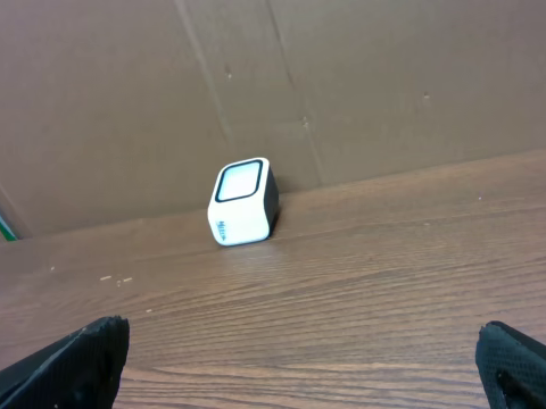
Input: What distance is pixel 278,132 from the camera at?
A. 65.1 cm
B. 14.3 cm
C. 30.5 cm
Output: A.
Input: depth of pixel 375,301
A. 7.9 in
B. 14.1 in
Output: B.
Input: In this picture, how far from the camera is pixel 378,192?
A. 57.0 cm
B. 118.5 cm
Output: A.
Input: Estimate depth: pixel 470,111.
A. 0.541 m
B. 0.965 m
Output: A.
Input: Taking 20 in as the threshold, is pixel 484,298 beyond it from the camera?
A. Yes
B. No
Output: B.
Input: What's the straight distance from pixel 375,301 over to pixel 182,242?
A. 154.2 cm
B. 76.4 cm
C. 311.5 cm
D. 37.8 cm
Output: D.
